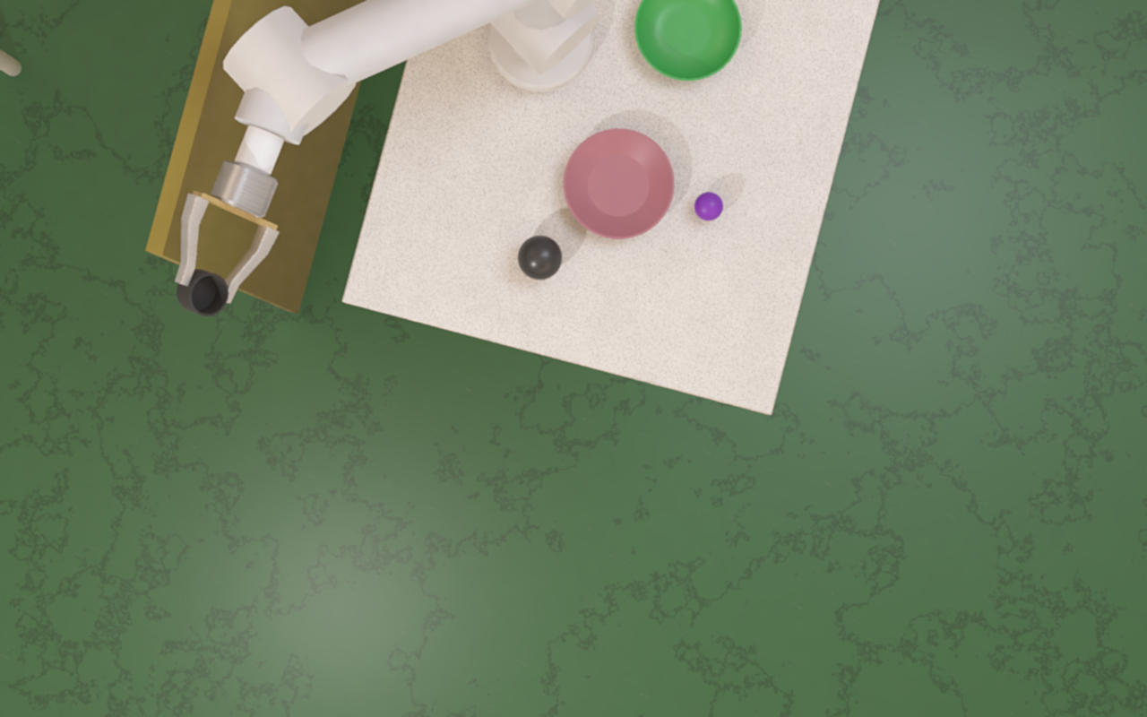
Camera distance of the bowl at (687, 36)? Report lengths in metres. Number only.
2.59
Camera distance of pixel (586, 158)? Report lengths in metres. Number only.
2.57
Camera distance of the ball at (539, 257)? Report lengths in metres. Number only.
2.52
